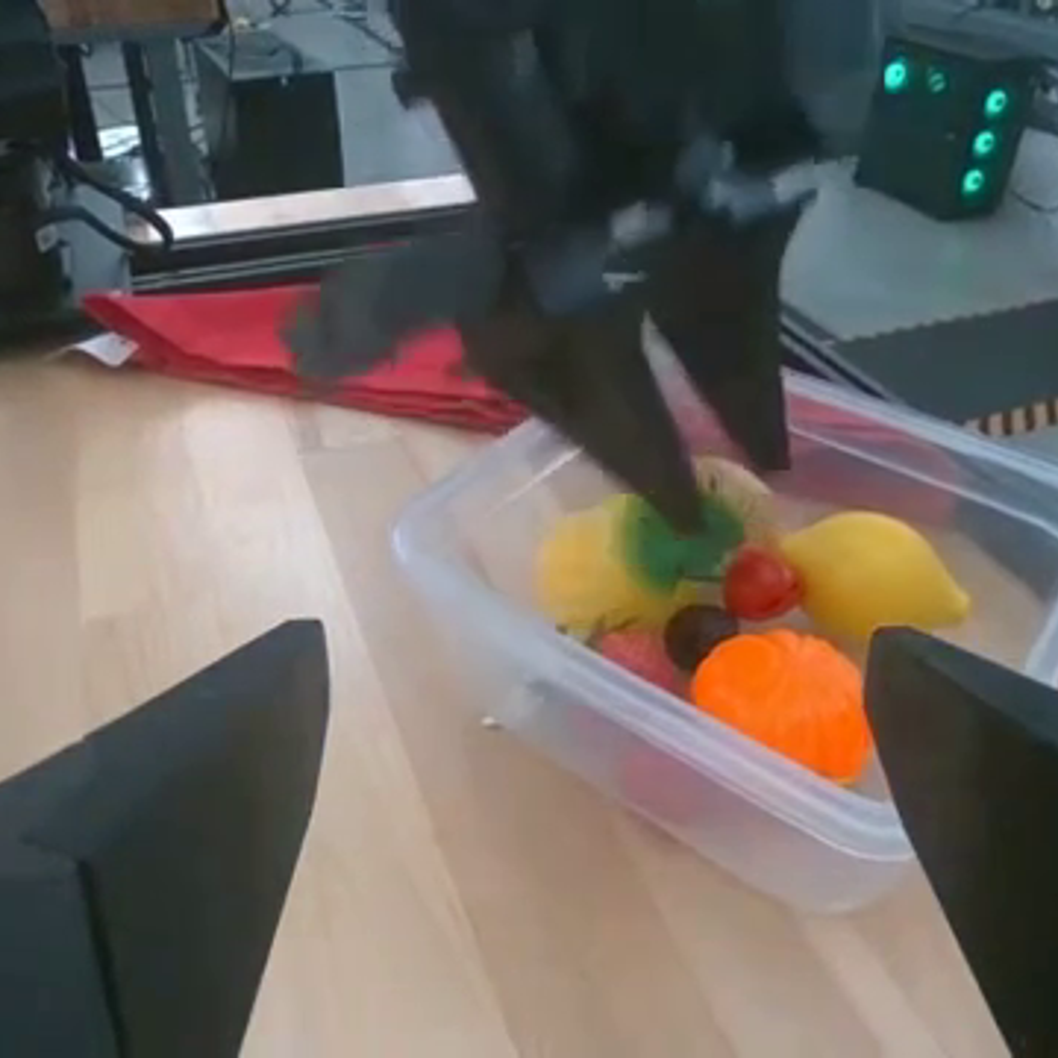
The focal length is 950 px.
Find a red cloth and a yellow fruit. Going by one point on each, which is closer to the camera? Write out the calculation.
Red cloth: at (204, 336), depth ≈ 49.0 cm
Yellow fruit: at (877, 583), depth ≈ 31.2 cm
Depths: 31.2 < 49.0
Answer: yellow fruit
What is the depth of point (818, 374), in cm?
46.2
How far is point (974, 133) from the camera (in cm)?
286.1
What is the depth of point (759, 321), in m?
0.271
